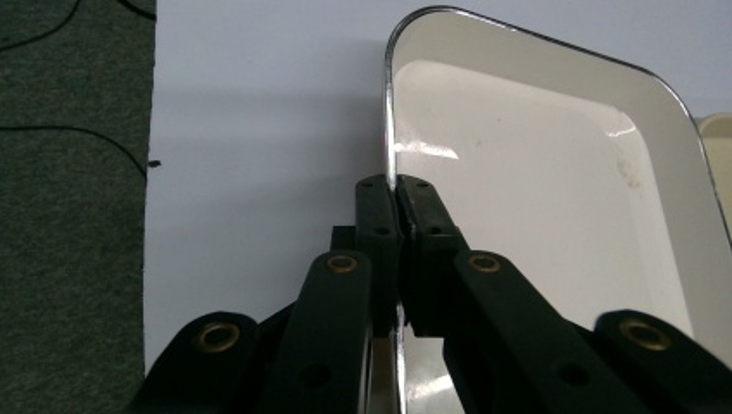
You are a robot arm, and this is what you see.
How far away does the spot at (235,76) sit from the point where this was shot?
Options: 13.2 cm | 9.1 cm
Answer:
13.2 cm
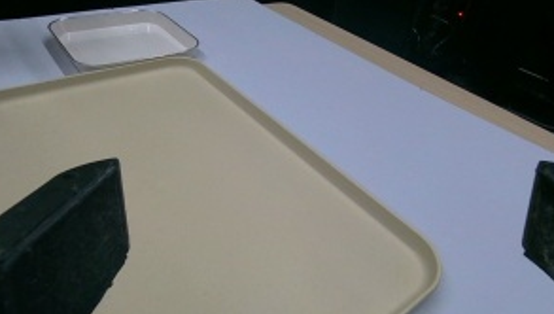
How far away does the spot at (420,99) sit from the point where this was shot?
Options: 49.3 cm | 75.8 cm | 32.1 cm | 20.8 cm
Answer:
49.3 cm
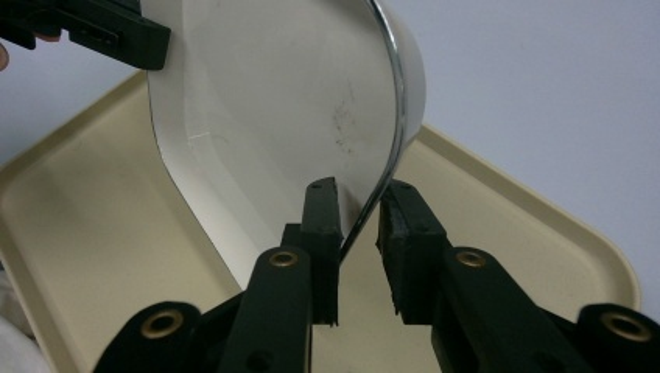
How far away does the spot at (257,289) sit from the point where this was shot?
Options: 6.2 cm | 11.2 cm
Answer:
6.2 cm
